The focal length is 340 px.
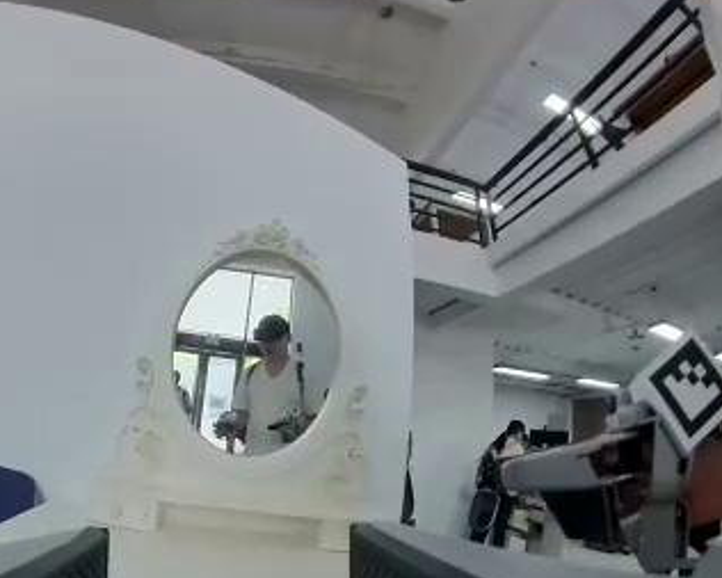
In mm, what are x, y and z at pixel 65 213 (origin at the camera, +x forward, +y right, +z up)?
(711, -769, 252)

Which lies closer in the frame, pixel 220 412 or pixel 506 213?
pixel 220 412

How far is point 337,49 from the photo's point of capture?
3709 millimetres

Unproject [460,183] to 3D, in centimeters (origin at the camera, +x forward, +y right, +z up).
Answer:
(363.9, 101.2, 104.7)

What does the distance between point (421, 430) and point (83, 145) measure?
3517mm

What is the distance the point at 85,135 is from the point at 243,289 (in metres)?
0.680

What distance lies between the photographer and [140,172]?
0.816 meters

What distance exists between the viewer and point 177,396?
2.280 ft

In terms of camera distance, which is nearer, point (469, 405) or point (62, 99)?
point (62, 99)

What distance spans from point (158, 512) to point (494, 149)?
5145 millimetres

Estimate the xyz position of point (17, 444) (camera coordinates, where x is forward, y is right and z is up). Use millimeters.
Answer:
(500, -827, -364)

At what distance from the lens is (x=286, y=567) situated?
49.7cm

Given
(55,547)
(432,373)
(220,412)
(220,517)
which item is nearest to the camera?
(55,547)

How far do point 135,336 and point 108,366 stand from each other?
10.4 centimetres

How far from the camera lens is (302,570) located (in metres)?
0.505

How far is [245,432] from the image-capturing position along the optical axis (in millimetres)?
775

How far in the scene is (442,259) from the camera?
3063 millimetres

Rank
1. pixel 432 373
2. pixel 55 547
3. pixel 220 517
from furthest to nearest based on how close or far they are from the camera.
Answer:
1. pixel 432 373
2. pixel 220 517
3. pixel 55 547

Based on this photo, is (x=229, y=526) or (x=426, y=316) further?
(x=426, y=316)

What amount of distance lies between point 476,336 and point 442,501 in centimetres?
182.7

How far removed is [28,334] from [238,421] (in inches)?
24.13

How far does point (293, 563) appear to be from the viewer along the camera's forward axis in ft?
1.721

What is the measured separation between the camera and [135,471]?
1.930 ft
